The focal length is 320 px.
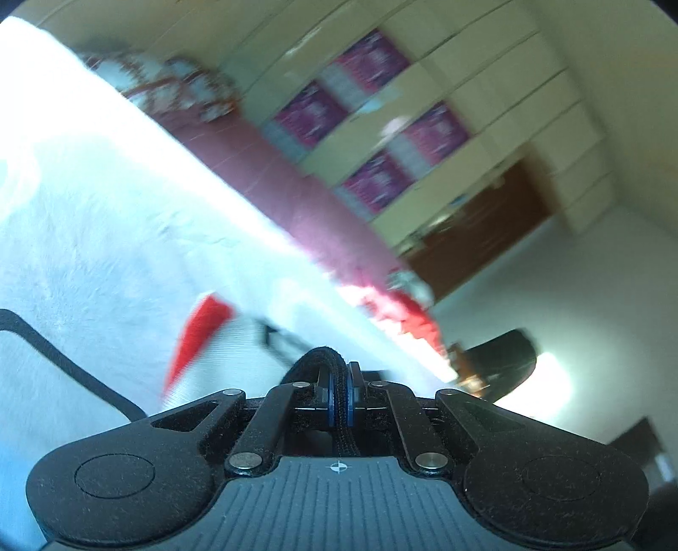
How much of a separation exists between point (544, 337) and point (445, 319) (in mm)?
1288

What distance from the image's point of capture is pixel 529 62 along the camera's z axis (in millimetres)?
1708

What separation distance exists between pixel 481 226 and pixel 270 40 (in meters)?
2.765

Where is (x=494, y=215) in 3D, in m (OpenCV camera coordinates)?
(1.732, -0.911, 3.108)

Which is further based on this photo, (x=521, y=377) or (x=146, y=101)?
(x=521, y=377)

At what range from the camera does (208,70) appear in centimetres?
120.1

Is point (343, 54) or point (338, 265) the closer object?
point (338, 265)

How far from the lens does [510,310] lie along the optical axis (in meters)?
2.995

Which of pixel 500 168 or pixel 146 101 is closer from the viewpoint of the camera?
pixel 146 101

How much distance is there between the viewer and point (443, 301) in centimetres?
379.0

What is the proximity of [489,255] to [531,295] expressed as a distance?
75.4 centimetres

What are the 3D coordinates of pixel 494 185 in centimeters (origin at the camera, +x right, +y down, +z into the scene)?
(165.8, -118.0, 289.5)

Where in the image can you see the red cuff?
(199,335)

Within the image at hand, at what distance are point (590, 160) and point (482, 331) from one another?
2.195 meters

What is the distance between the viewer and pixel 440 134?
2214 millimetres

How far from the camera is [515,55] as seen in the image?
1696mm

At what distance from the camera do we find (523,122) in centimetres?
206.2

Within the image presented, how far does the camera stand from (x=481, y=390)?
2.595 metres
